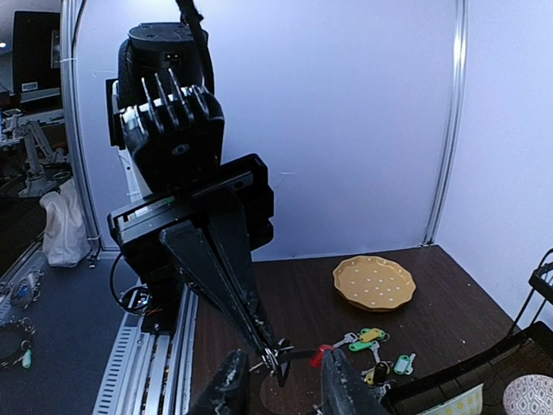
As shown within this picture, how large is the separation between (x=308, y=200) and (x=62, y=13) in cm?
80.0

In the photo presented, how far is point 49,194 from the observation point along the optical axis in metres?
0.669

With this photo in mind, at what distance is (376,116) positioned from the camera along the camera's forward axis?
0.701 meters

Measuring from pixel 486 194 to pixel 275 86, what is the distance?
59.7 centimetres

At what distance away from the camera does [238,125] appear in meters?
0.666

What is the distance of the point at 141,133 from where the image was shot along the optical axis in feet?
0.275

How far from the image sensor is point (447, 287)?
2.081 feet

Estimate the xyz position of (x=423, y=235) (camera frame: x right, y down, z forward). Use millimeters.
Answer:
(470, 100, 883)

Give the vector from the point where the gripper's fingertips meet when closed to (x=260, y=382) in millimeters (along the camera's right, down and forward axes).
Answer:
(-34, 234, 326)

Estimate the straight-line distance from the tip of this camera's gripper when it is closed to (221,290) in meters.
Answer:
0.056

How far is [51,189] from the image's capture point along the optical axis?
3.459ft

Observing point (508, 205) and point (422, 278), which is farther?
point (422, 278)

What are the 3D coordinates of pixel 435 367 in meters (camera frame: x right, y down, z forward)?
(0.281, 0.296, 0.427)

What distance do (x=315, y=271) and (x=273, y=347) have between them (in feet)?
1.945

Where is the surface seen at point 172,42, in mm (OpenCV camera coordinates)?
(-67, -100, 154)

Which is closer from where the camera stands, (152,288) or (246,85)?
(152,288)

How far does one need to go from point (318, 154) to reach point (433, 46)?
44.4 centimetres

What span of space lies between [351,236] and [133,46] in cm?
77.5

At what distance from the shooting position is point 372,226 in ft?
2.744

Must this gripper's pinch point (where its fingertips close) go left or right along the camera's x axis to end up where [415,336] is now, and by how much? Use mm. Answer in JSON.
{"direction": "right", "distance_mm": 266}

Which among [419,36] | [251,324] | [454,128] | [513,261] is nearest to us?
[251,324]

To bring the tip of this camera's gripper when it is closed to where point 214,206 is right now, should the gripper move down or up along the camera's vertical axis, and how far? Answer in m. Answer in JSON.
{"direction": "up", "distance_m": 0.054}

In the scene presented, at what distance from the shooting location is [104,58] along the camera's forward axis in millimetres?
544

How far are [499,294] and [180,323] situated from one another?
2.443ft

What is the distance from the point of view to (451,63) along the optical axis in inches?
26.01

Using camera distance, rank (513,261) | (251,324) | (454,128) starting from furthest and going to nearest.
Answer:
(454,128)
(513,261)
(251,324)

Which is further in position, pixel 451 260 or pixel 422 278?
pixel 451 260
